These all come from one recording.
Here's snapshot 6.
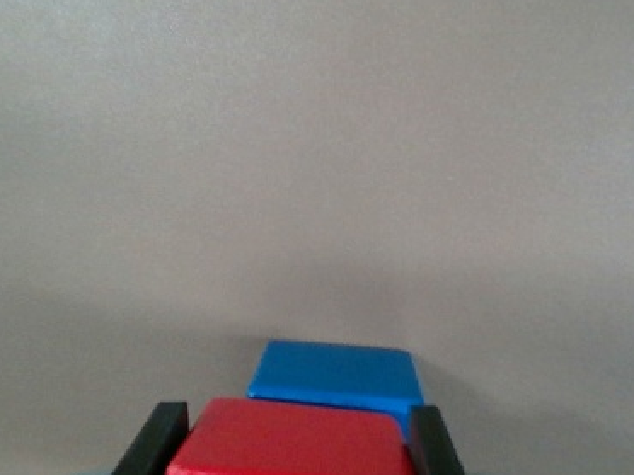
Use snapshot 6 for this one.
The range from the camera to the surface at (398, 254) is 223 mm.
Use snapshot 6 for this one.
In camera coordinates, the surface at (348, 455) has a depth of 141 mm.
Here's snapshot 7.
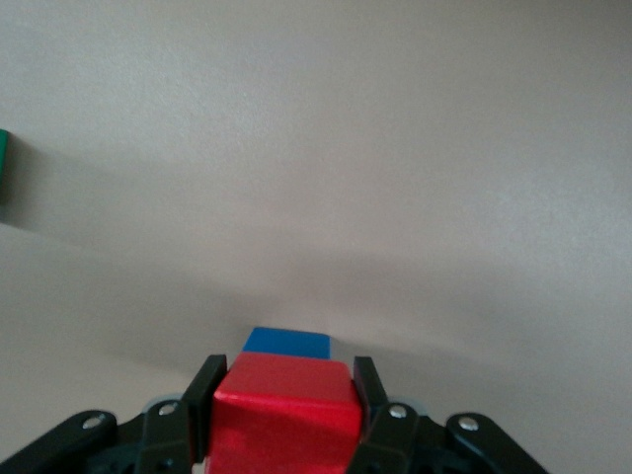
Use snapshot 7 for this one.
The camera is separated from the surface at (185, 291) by 242 mm.
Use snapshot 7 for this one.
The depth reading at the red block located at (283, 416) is 127 mm.
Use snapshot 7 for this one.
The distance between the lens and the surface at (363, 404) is 129 mm.
